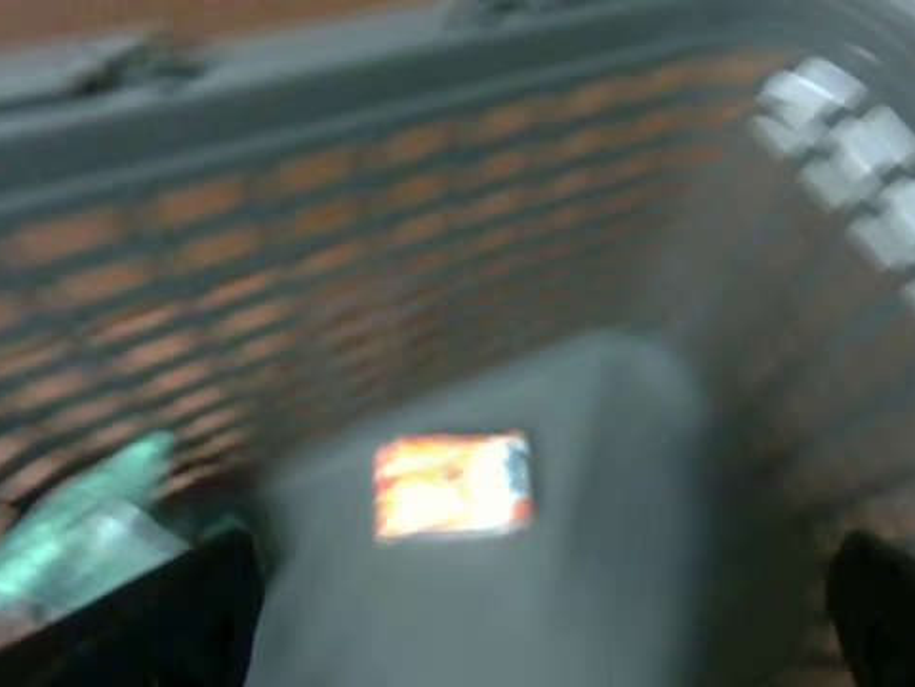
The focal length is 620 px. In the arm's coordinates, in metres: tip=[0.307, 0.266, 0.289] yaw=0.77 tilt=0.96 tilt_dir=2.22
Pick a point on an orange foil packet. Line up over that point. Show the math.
Orange foil packet: at (452, 483)
Where the gripper would land: (454, 641)
Offset right in the image ≈ -0.008 m
Offset up in the image ≈ 0.078 m
Image right, in the arm's axes = (cos(yaw), sin(yaw)) = (cos(0.77), sin(0.77)) = (0.718, 0.696)
Image up, in the arm's axes = (-sin(yaw), cos(yaw)) = (-0.696, 0.718)
Move = offset right * image right + offset up * image up = -0.008 * (0.718, 0.696) + 0.078 * (-0.696, 0.718) = (-0.060, 0.050) m
New position = tip + move = (0.307, 0.266) + (-0.060, 0.050) = (0.247, 0.316) m
Distance to move = sqrt((-0.060)^2 + 0.050^2) = 0.078 m
Lined up to begin with (within 0.02 m)? 0.078 >= 0.02, so no
